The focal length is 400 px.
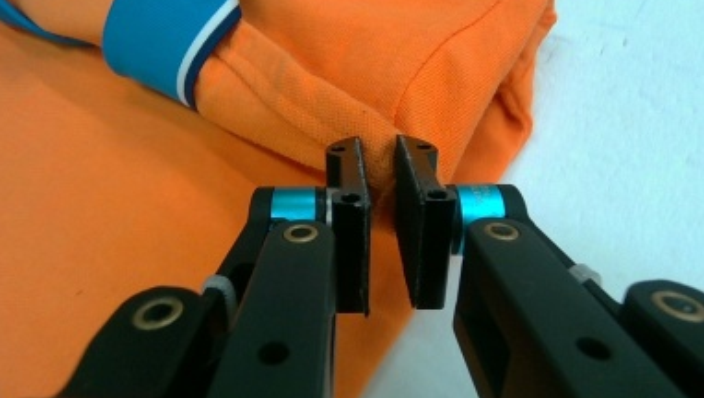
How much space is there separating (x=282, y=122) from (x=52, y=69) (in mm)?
164

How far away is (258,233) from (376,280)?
0.154 feet

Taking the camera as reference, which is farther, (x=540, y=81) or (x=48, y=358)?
(x=540, y=81)

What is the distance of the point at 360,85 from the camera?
13.4 cm

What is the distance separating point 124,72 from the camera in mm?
169

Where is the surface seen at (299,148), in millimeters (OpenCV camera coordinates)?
(-18, -17, 137)

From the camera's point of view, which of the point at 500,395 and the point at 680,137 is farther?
the point at 680,137

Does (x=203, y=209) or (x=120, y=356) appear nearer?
(x=120, y=356)

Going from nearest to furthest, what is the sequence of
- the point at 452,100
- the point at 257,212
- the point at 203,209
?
the point at 257,212 < the point at 452,100 < the point at 203,209

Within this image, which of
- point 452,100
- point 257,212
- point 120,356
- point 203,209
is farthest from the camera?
point 203,209

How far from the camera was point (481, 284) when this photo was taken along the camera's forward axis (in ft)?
0.233

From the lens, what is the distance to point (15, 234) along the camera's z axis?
0.528ft

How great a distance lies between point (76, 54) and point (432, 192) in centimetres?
22.6

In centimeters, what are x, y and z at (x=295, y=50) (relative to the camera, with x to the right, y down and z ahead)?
(-2.2, -5.8, 15.4)

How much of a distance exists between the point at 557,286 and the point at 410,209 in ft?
0.130

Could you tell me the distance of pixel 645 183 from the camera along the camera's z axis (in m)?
0.136

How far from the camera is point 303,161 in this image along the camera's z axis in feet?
0.458

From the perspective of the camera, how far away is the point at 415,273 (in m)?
0.092

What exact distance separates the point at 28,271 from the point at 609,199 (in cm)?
21.2

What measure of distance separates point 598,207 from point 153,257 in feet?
0.508

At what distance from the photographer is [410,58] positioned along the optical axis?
5.03 inches

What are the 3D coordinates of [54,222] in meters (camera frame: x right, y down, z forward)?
(-0.123, 0.010, 0.161)

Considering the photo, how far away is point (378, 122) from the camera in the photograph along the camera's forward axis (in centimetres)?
12.0
